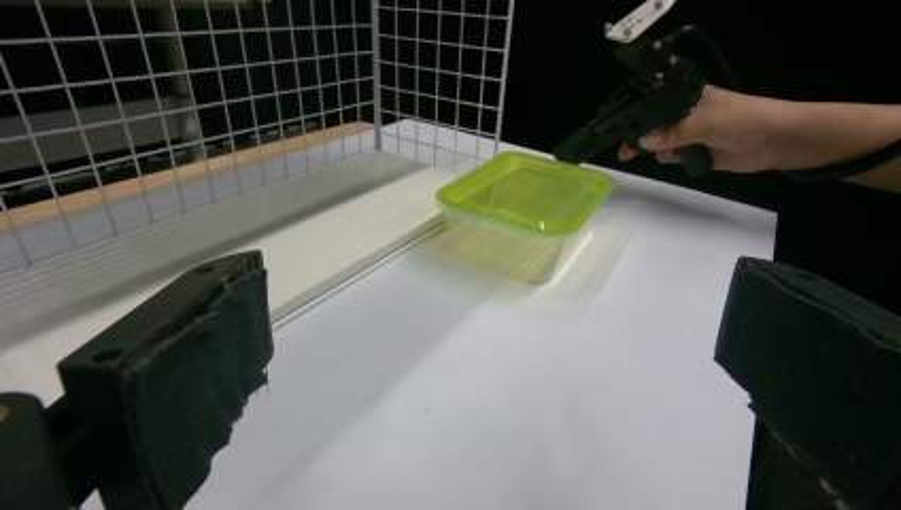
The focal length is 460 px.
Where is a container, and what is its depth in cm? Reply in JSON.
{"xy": [525, 198], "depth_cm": 40.6}
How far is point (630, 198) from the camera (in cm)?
49.9
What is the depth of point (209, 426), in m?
0.070
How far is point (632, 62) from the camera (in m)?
0.393
